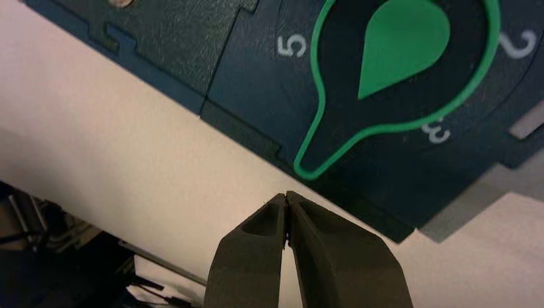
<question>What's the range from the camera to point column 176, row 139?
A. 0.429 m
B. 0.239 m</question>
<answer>B</answer>
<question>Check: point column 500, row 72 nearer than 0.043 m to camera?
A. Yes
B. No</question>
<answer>B</answer>
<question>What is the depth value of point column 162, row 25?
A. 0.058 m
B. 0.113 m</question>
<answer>B</answer>
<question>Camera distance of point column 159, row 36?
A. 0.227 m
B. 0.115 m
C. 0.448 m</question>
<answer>B</answer>
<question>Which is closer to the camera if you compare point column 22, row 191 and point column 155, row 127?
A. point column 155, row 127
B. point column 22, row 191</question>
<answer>A</answer>
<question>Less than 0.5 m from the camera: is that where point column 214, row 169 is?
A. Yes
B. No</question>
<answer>A</answer>
